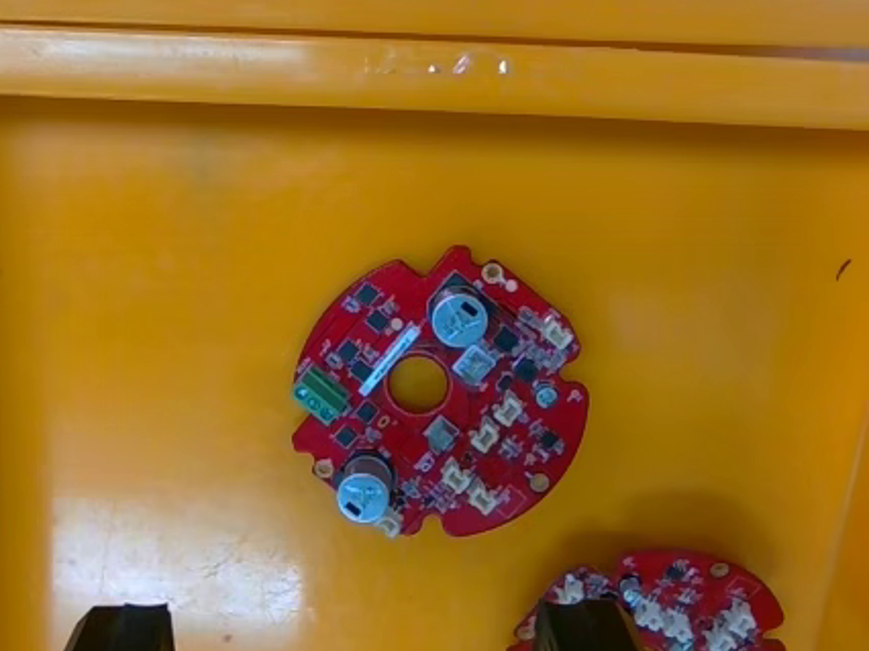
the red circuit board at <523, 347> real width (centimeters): 9.0
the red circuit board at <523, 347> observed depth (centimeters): 24.8
